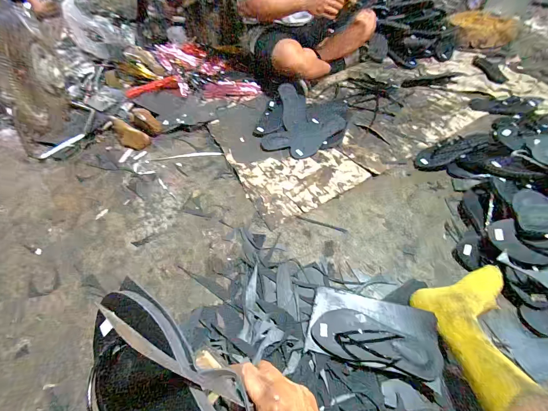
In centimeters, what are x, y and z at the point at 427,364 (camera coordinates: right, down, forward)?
(30.7, 31.9, 55.4)

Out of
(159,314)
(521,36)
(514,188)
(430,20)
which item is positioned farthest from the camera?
(521,36)

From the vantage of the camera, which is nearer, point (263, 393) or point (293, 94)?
point (263, 393)

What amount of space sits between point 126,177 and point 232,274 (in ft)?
1.886

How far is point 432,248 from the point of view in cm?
76.1

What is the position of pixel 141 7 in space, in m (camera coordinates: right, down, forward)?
(-0.904, -1.355, 1.901)

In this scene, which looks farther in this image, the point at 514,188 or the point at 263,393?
the point at 514,188

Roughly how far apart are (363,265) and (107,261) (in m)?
0.706

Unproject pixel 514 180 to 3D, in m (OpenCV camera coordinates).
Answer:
(0.617, -0.065, 0.713)

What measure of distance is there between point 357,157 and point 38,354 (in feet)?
3.413

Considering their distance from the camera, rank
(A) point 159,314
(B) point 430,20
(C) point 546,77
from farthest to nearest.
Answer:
(B) point 430,20, (C) point 546,77, (A) point 159,314

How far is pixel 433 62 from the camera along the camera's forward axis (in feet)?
4.521

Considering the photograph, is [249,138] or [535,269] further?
[249,138]

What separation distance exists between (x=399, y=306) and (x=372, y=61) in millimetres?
1267

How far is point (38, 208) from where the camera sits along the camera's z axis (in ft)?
3.094

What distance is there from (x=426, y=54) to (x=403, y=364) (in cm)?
144.8

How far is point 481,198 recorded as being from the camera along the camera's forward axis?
77.9cm

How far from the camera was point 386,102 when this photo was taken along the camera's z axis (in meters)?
1.201

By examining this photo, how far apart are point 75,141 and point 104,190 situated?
0.359 metres

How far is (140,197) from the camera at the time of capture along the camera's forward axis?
0.933 m

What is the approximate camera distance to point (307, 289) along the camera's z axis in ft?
2.249

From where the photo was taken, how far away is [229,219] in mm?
852

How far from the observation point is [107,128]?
1236 millimetres
